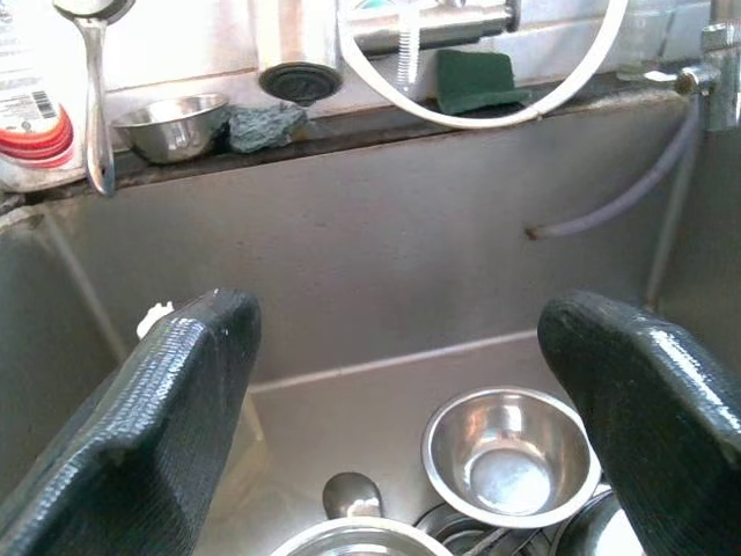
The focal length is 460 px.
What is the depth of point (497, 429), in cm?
36.7
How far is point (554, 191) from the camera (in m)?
0.389
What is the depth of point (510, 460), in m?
0.352
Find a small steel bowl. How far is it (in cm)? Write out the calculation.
Pixel: (176, 130)
Opposite edges: (124, 139), (226, 122)
Apparent span = sqrt((226 - 124)^2 + (139 - 122)^2) = 103 px
Physical span ≈ 7.1 cm
Distance from the camera = focal length * physical span / apparent span = 460 * 7.1 / 103 = 31.7 cm
